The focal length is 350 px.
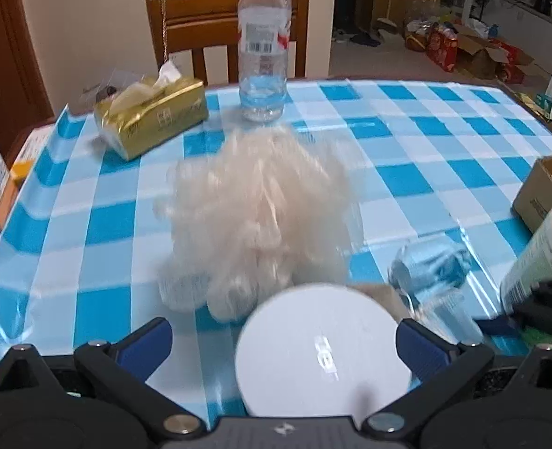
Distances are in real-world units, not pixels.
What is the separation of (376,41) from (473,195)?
3217mm

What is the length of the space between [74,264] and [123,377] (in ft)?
0.897

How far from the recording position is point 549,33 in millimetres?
2596

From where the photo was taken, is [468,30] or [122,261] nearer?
[122,261]

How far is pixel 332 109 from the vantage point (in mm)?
487

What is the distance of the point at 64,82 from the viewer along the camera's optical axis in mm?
1664

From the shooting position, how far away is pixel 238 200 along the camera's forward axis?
0.630 feet

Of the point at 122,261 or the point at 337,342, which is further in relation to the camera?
the point at 122,261

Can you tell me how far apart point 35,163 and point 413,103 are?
564 millimetres

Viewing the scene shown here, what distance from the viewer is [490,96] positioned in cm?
58.1

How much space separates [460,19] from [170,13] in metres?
3.518

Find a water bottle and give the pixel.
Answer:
(263,42)

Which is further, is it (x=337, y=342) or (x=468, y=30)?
(x=468, y=30)

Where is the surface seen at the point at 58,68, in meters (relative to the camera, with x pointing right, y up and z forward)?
(-1.272, 0.921, 1.587)

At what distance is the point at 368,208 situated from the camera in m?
0.350

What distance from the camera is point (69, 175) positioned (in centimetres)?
38.6

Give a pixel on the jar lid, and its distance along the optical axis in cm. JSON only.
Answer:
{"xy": [321, 369], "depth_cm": 17.0}

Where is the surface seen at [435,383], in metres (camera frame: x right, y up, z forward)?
(0.037, -0.036, 0.068)

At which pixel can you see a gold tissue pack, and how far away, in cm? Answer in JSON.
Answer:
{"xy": [153, 117], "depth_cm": 39.4}

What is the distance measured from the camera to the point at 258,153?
0.206 metres
